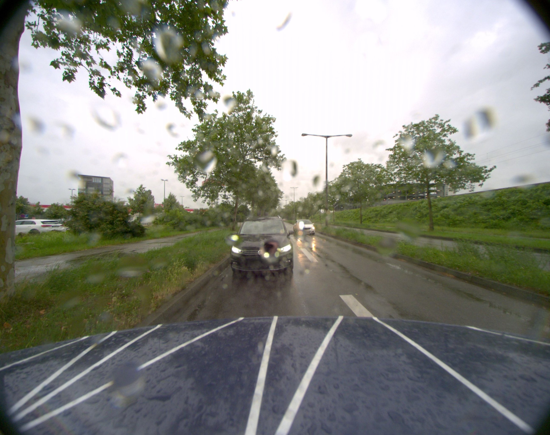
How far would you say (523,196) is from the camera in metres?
23.3

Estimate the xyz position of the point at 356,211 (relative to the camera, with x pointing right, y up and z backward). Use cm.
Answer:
(3159, 340, -7580)

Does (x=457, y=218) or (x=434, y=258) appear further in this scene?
(x=457, y=218)

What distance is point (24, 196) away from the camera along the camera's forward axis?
1294 inches

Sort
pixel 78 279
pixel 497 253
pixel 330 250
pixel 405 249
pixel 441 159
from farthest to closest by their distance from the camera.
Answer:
pixel 441 159 → pixel 330 250 → pixel 405 249 → pixel 497 253 → pixel 78 279

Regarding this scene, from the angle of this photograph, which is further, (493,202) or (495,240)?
(493,202)

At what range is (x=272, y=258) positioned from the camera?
198 inches

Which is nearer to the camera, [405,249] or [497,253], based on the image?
[497,253]

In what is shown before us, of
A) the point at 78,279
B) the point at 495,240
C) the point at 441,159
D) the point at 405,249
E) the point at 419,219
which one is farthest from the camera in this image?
the point at 419,219

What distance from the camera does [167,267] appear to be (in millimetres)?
4518

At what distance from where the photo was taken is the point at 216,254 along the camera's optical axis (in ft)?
26.1

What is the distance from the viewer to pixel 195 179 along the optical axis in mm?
16473

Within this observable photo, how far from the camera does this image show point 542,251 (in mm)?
9023

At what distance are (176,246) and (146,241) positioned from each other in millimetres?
5583

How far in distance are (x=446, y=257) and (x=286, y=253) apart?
5.35 m

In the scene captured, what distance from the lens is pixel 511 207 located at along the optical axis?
22447mm

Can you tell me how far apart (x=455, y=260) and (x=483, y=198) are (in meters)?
32.9

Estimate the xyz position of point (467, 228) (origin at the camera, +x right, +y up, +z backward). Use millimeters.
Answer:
(22895, -1105, -23068)

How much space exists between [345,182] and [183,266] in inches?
1208

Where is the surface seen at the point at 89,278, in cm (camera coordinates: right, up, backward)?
(-452, -142, -467)

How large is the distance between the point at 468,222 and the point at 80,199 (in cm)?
4125

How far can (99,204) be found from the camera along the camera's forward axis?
13017 mm

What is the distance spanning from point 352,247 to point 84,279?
33.8ft
